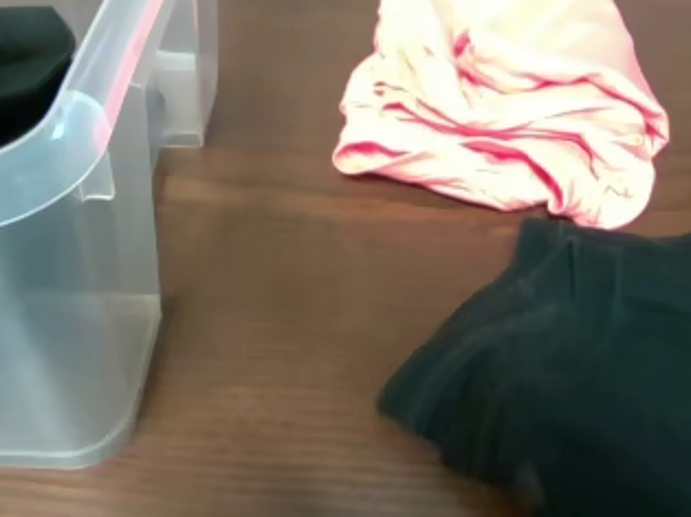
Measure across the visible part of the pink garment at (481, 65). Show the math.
Real size ≈ 14.5 cm
Opposite edges: (374, 41), (661, 107)
Apparent size = √((661 - 374)² + (107 - 41)²) = 294 px
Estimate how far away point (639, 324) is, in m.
0.244
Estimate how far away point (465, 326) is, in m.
0.263
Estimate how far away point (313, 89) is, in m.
0.383
